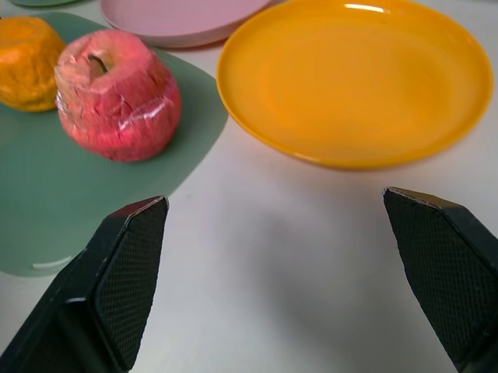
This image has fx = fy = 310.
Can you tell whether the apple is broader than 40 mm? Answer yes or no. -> Yes.
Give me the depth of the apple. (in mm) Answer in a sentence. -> I'd say 168 mm.
